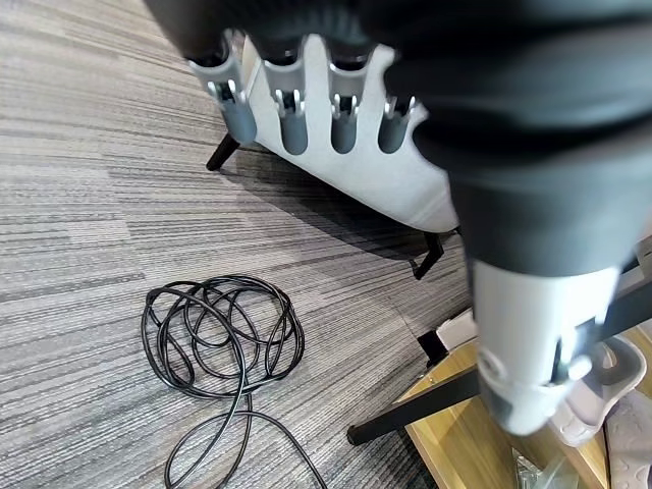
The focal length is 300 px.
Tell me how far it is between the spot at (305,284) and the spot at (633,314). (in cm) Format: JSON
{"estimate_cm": 42.6}

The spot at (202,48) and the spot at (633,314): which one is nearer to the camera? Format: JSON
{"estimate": "spot at (202,48)"}

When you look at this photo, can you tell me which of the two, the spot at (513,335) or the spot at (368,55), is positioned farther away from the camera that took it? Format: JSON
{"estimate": "spot at (368,55)"}

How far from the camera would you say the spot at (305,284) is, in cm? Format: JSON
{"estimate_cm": 54.7}

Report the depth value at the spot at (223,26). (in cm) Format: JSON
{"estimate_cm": 6.8}

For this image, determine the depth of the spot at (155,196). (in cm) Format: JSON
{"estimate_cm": 49.5}

